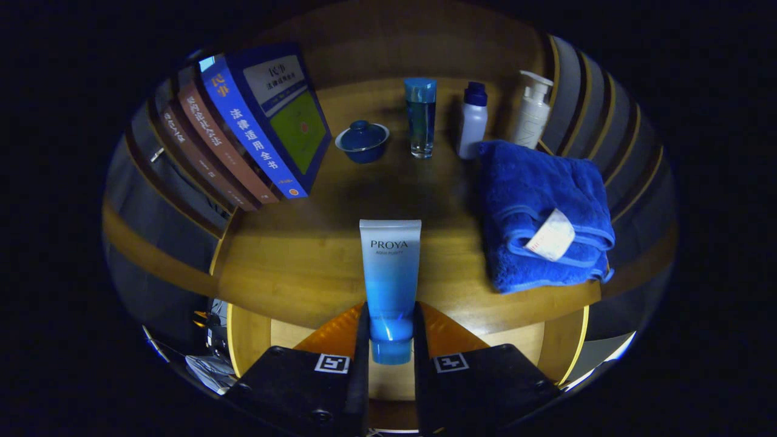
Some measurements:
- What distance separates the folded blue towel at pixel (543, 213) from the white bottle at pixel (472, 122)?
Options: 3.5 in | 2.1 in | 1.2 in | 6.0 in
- 6.0 in
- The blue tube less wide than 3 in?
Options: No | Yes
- Yes
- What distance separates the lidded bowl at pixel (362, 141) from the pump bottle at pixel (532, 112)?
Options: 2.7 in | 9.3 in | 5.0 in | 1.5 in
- 9.3 in
